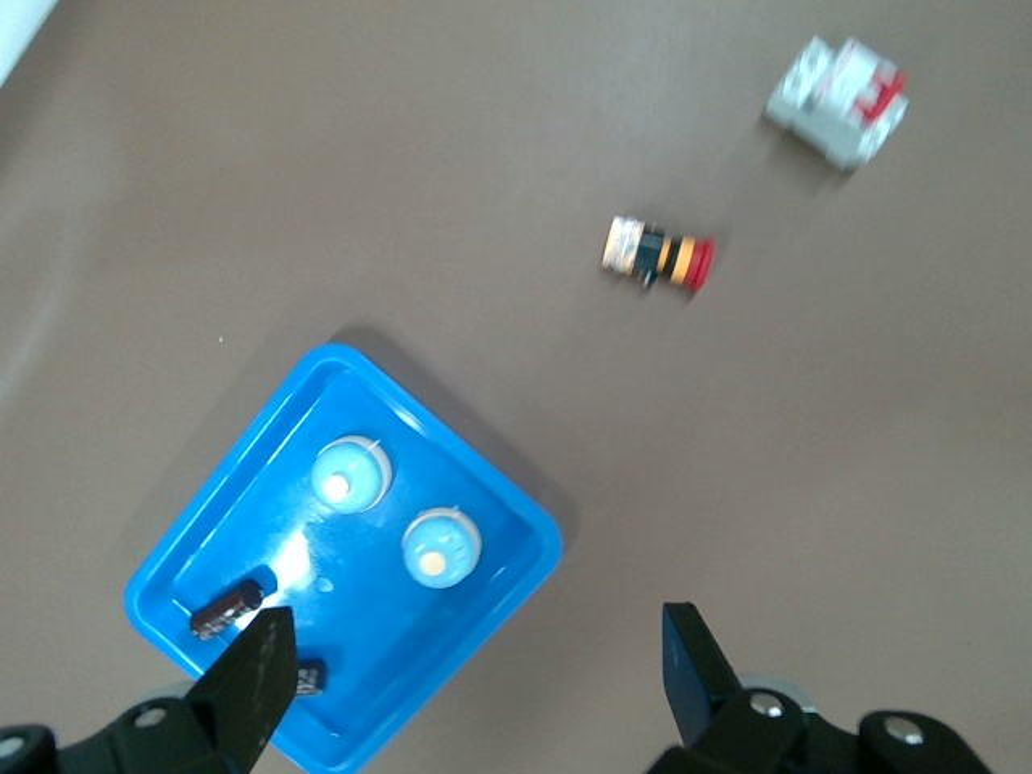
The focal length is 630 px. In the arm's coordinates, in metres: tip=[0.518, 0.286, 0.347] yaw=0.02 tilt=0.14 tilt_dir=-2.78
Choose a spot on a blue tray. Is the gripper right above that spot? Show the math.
Blue tray: at (392, 637)
Going straight down, the gripper lands at: (559, 393)
Gap right in the picture: about -0.148 m
Gap up in the picture: about -0.222 m
Picture right, in the arm's axes = (cos(yaw), sin(yaw)) = (cos(0.02), sin(0.02)) = (1.000, 0.020)
Picture up, in the arm's axes = (-sin(yaw), cos(yaw)) = (-0.020, 1.000)
Move = gap right * picture right + gap up * picture up = -0.148 * (1.000, 0.020) + (-0.222) * (-0.020, 1.000) = (-0.144, -0.225) m
Goal = tip + move = (0.518, 0.286) + (-0.144, -0.225) = (0.374, 0.061) m
Length of the move = sqrt((-0.144)^2 + (-0.225)^2) = 0.267 m
Lined up (within 0.02 m)? 0.267 >= 0.02, so no
